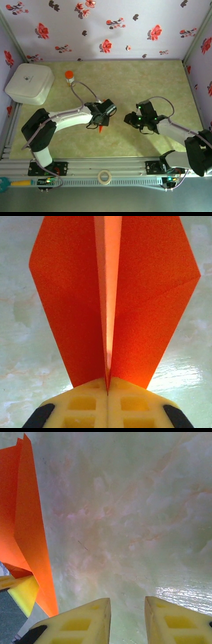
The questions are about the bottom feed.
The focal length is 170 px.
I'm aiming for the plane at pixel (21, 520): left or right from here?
left
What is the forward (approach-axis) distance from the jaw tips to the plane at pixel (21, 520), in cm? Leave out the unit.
7.8
